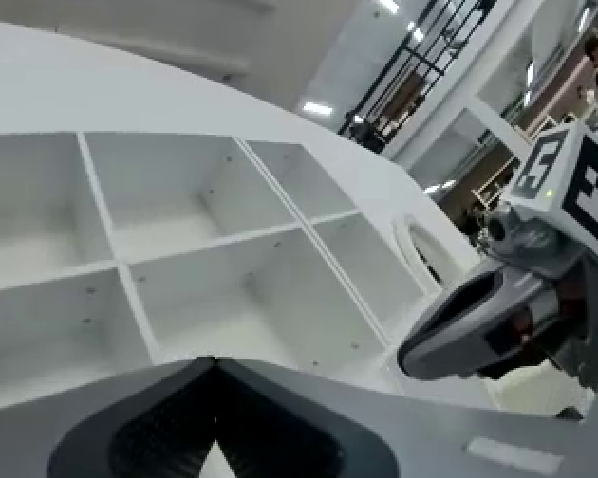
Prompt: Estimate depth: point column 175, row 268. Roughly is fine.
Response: 43 centimetres

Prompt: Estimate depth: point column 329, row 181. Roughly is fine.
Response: 88 centimetres

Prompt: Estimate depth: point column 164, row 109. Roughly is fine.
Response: 101 centimetres

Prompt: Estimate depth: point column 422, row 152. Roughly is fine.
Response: 375 centimetres

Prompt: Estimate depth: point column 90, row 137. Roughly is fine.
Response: 43 centimetres

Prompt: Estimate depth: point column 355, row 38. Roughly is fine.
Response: 463 centimetres

